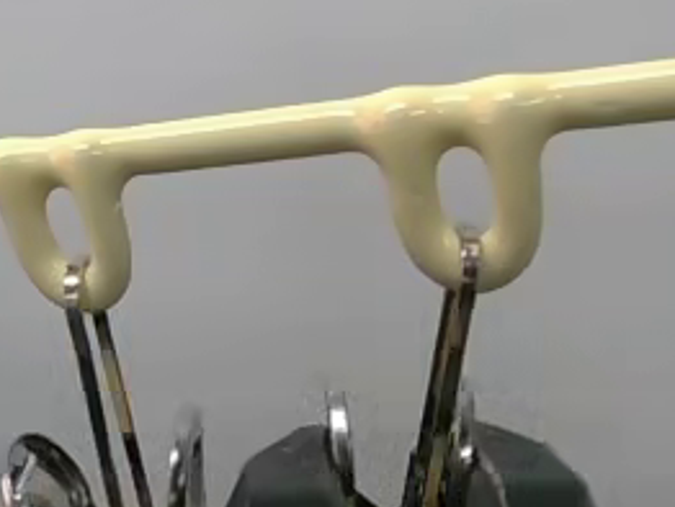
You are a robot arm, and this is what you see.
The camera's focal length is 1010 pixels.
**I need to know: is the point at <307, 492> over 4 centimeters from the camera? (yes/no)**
Yes

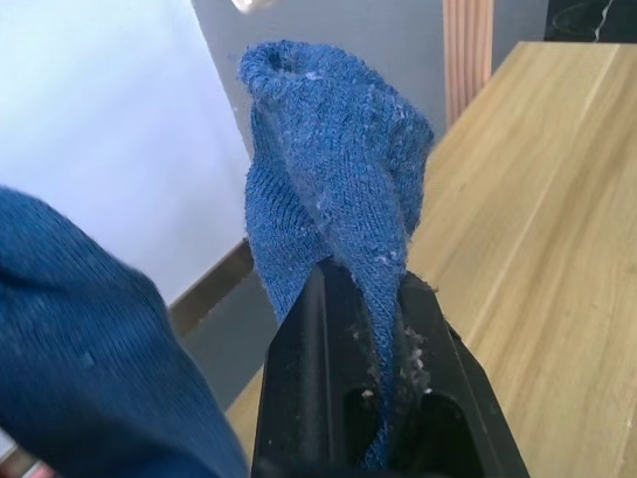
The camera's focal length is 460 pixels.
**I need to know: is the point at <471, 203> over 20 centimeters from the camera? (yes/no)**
Yes

